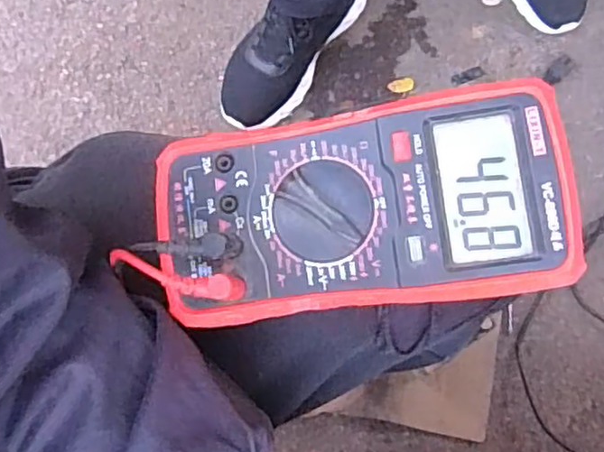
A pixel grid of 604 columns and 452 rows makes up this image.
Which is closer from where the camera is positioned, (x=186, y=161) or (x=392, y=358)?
(x=186, y=161)

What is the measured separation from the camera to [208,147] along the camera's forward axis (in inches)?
11.91

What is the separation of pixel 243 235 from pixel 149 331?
5.8 cm

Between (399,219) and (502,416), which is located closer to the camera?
(399,219)

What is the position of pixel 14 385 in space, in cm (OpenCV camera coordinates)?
(-11.0, 6.1, 26.1)

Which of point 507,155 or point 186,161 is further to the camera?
point 186,161

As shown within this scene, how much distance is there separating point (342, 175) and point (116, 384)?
128mm

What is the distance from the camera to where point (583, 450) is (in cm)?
75.6

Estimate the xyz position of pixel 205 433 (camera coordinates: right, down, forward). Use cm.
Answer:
(-3.8, 8.3, 26.9)

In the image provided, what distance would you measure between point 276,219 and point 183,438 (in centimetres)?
9.7

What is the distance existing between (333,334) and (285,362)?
0.095ft

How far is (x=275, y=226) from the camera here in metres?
0.292

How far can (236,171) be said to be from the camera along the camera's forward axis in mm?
299

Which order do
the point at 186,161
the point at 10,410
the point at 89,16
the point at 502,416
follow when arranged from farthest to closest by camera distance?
the point at 89,16, the point at 502,416, the point at 186,161, the point at 10,410

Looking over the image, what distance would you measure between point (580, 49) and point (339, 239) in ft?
2.492

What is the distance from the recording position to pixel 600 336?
79.9cm

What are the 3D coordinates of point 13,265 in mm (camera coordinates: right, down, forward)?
(-107, 14, 251)

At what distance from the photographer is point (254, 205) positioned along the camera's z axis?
29.5 centimetres

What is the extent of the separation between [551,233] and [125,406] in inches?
7.39

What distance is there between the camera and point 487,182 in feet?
0.910

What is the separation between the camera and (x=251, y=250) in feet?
0.963

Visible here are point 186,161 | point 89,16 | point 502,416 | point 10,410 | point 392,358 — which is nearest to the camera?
point 10,410

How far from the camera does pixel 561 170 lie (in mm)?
267
